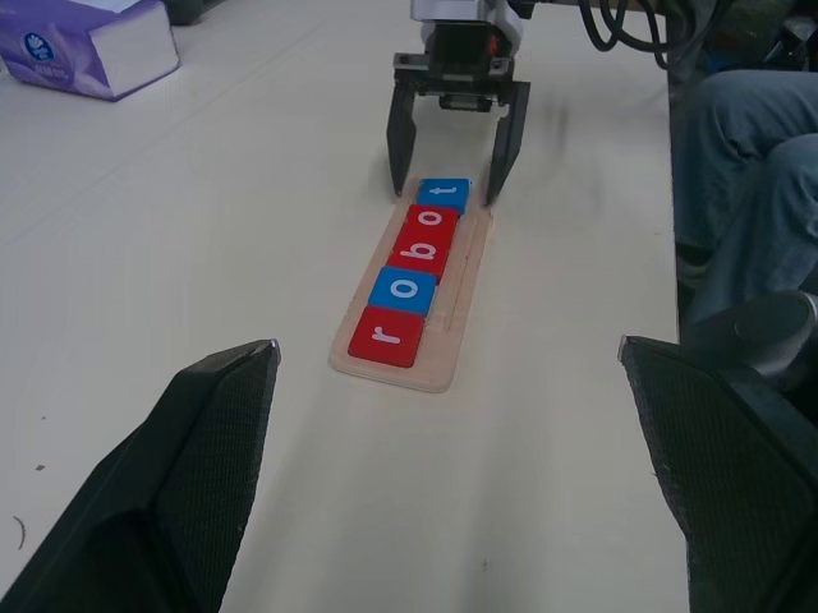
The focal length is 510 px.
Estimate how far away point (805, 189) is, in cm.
74.7
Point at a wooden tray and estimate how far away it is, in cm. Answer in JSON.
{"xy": [436, 363], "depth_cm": 21.8}
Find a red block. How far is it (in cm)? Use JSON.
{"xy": [387, 335], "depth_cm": 22.2}
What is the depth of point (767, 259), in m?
0.82
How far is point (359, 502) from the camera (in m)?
0.18
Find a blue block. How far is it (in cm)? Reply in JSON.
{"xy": [401, 290], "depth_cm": 23.8}
